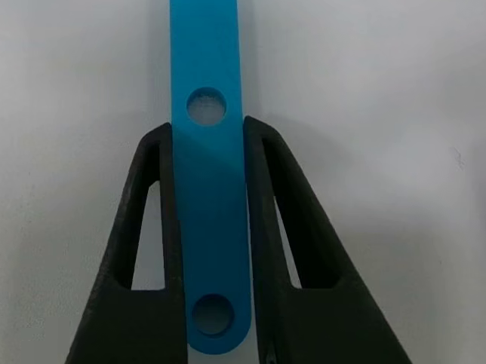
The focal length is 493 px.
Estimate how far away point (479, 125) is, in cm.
13.7
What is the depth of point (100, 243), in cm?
12.9
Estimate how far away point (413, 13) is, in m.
0.145
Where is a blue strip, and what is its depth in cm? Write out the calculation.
Location: (206, 32)
Opposite edges: (173, 131), (242, 127)
Size in the image = √((242 - 173)² + (131 - 127)²) = 69 px
Actual size ≈ 1.8 cm
Depth = focal length · actual size / size in the image = 493 · 1.8 / 69 = 12.9 cm
